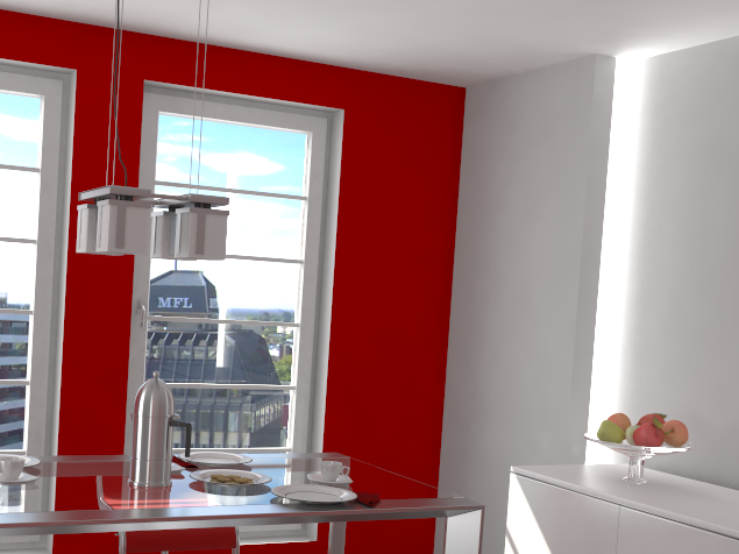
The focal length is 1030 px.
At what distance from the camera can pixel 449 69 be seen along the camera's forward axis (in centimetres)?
497

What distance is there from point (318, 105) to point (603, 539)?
95.7 inches

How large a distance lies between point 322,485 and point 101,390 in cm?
211

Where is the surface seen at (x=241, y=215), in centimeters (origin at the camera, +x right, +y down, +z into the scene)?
(-61, -29, 491)

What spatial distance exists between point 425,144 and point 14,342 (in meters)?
2.23

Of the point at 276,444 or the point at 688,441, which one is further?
the point at 276,444

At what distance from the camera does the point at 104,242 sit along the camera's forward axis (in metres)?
2.40

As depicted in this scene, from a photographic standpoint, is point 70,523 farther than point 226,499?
No

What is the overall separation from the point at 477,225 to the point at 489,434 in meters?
1.04

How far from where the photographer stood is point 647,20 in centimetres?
402

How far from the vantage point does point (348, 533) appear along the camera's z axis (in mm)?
5079

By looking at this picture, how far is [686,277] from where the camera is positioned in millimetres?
4300

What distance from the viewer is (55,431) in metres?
4.40

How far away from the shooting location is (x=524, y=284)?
485 centimetres

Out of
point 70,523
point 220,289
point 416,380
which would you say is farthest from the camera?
point 416,380

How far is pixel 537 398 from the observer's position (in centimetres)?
471

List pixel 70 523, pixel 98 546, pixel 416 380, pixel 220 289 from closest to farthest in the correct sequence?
pixel 70 523 < pixel 98 546 < pixel 220 289 < pixel 416 380

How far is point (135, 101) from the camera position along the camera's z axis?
4.52 m

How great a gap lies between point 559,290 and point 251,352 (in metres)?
1.46

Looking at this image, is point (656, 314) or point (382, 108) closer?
point (656, 314)

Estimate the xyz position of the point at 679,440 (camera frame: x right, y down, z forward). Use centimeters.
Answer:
(112, 60, 383)

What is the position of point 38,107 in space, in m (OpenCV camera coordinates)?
(-1.43, -0.74, 4.43)

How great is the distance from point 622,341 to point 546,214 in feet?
2.16
